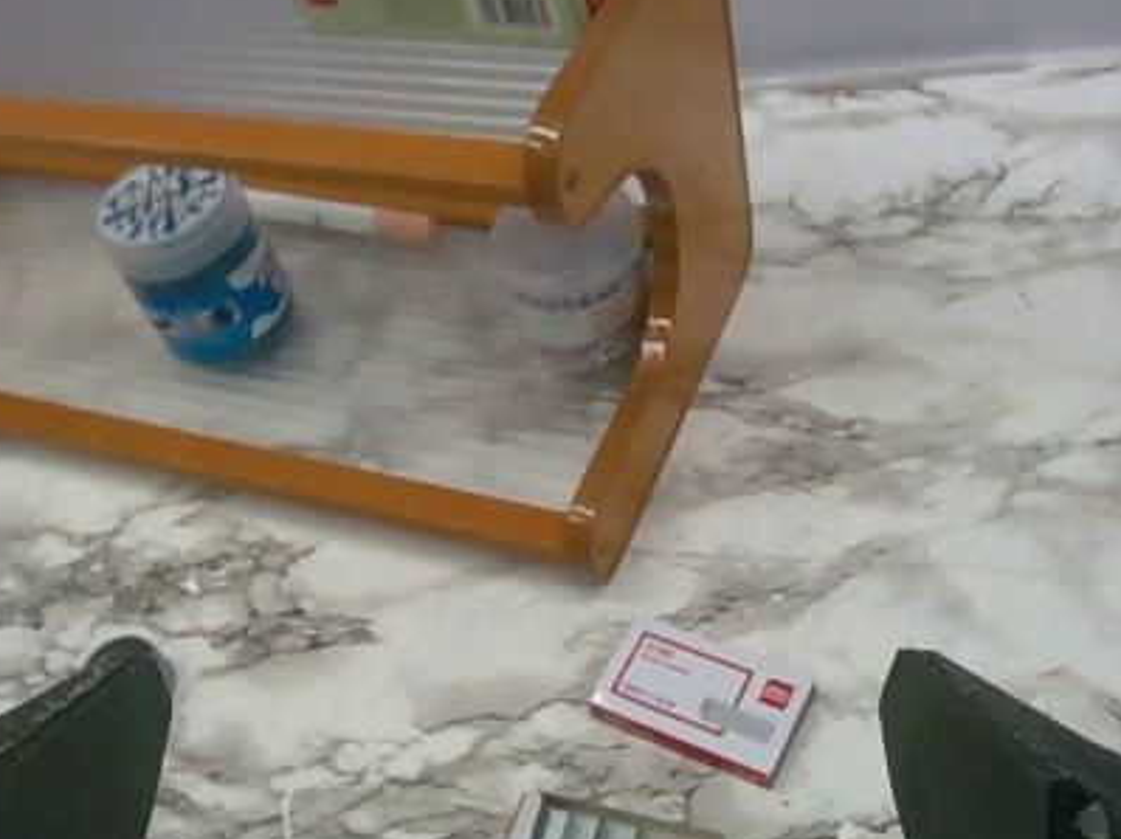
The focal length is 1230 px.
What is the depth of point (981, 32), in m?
0.595
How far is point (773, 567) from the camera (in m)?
0.453
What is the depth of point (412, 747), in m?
0.438
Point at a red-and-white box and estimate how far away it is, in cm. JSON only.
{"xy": [708, 699], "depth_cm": 41.5}
